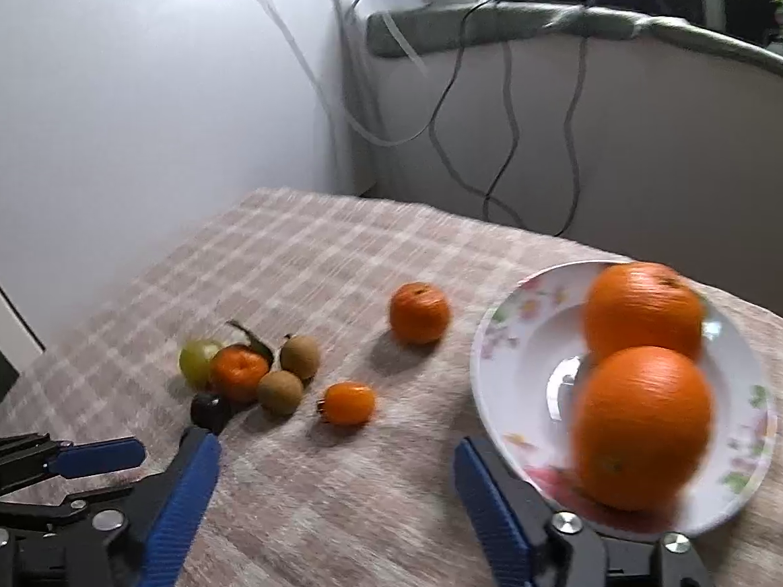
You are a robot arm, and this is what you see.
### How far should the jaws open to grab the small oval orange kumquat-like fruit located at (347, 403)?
That'd be about 0.031 meters.

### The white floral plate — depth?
The depth is 0.213 meters.

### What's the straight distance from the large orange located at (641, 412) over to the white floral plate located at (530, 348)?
The distance is about 0.104 meters.

